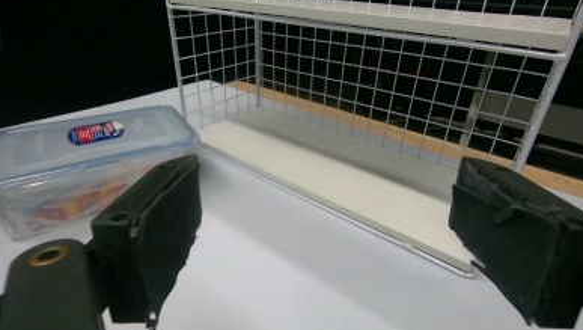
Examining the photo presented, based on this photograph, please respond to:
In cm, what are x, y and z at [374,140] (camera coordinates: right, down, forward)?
(12.5, -3.7, 49.4)

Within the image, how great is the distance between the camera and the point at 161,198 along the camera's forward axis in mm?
75

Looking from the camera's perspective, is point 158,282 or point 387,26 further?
point 387,26

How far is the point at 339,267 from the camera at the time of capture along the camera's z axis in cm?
29.2

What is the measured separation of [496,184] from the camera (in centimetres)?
7.5

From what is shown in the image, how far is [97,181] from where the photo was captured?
0.308m

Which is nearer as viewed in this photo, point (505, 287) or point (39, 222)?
point (505, 287)

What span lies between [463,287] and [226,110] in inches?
18.10

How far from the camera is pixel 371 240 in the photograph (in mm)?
324

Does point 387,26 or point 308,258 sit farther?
point 308,258

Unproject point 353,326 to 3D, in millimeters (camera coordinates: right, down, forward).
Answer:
(46, 119, 243)

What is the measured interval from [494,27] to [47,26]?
0.772 m

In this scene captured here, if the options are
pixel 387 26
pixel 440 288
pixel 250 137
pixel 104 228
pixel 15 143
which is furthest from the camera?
pixel 250 137

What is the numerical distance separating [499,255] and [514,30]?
189 mm

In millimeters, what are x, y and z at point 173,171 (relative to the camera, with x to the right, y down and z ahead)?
(-31, 2, 87)

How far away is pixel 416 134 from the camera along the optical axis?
516 mm

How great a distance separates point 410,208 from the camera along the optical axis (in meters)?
0.347

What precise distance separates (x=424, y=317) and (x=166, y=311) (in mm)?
196

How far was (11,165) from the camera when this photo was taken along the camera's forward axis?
289 mm

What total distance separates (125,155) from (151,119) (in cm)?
8.5

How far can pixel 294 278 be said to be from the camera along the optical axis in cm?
28.0

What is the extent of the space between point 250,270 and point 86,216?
0.174 metres

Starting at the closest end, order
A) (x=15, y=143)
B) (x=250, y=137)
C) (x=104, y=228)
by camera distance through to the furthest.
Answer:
(x=104, y=228) < (x=15, y=143) < (x=250, y=137)
